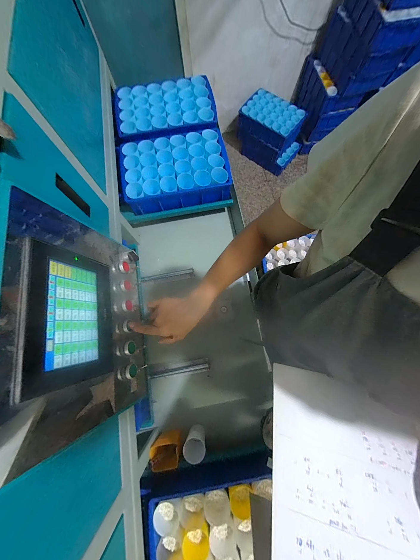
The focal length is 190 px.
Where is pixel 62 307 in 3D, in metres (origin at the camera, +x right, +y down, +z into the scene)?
(-0.218, 0.040, 0.284)

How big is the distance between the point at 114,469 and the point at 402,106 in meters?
0.653

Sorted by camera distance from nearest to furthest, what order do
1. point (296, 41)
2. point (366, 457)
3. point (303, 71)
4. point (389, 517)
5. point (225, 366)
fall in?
1. point (389, 517)
2. point (366, 457)
3. point (225, 366)
4. point (296, 41)
5. point (303, 71)

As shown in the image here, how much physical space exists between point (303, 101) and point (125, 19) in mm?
1263

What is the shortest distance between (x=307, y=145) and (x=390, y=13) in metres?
0.605

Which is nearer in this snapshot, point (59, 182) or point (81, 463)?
point (81, 463)

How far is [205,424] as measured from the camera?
64.9 centimetres

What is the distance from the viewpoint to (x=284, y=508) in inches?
9.49

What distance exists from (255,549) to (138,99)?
135.9 cm

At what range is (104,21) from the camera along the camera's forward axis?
1030mm

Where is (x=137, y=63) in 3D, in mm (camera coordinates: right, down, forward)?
(-434, -1288, 1144)

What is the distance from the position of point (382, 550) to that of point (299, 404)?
0.151m

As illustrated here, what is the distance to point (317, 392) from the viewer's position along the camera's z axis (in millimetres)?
341

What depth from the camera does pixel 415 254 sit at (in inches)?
6.14

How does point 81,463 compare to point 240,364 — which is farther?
point 240,364

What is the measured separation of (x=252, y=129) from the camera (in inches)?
52.73

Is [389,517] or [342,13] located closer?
[389,517]

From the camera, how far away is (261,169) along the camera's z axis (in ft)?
4.999

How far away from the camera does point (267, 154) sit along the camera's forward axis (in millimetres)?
1417

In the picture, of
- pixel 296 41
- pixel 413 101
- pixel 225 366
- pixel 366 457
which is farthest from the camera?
pixel 296 41

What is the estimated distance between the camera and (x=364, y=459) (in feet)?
0.904

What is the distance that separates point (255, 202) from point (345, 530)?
1.519m

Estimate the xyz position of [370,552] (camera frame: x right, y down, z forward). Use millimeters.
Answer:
(181, 308, 217)
